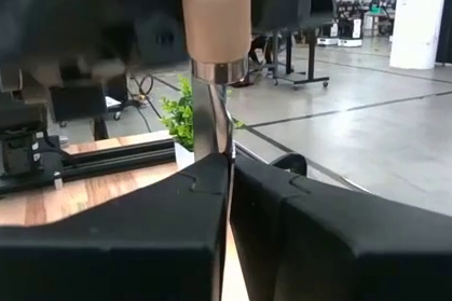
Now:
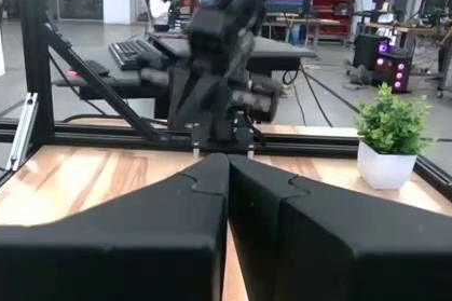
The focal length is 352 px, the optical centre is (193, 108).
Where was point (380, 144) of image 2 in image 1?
[188, 140]
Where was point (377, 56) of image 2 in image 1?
hidden
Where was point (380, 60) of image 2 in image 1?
hidden
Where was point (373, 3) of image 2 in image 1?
hidden
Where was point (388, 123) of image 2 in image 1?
[191, 117]
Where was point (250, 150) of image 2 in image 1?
[57, 178]
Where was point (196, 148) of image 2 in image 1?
out of view
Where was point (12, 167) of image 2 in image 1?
out of view
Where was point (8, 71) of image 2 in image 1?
out of view
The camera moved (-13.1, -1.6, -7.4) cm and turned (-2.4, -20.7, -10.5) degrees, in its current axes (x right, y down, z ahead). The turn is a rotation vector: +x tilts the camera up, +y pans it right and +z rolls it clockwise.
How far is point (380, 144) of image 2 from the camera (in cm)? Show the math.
Same point in image 1: (188, 140)
Lens distortion: small
Without the rotation = (188, 140) rotated by (2.4, 20.7, 10.5) degrees = (314, 137)
Disparity in x = 314 − 380 = -66 px
Pixels from centre = 314 − 193 = 121 px
Depth = (focal length × move right − pixels from centre × move ahead) ÷ disparity = (352 × (-13.1) − 121 × (-7.4)) ÷ (-66) = (-4611.2 − (-895.4)) ÷ (-66) = -3715.8 ÷ (-66) = 56.3 cm
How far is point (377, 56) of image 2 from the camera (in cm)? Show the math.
Same point in image 1: hidden, so can't triangulate
Estimated depth ≈ 426.3 cm
